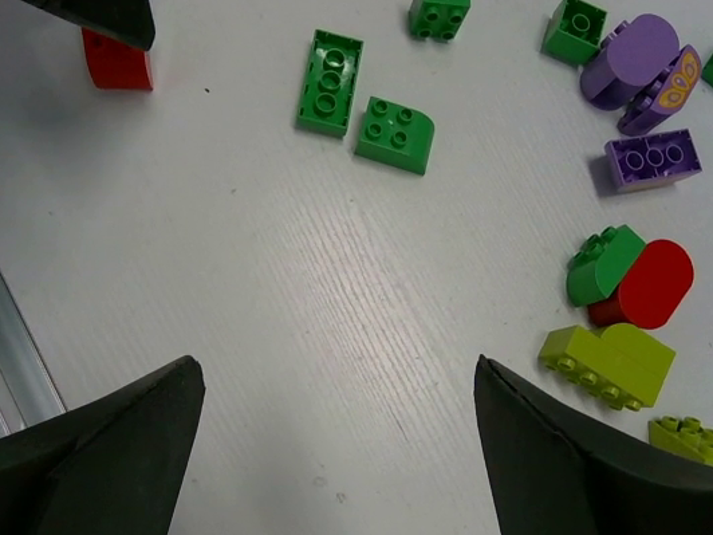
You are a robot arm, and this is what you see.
The gripper's remaining advance to be level with the green lego at (334, 55) is 26 cm.
Depth-wise, along the approach, the green brick at (441, 2) lies in front of the fingers by 28 cm.
The forward distance from the fingertips along the gripper's axis to the purple brick at (652, 161) is 23 cm.
The side offset from the fingertips to the green brick at (441, 2) works out to 6 cm right.
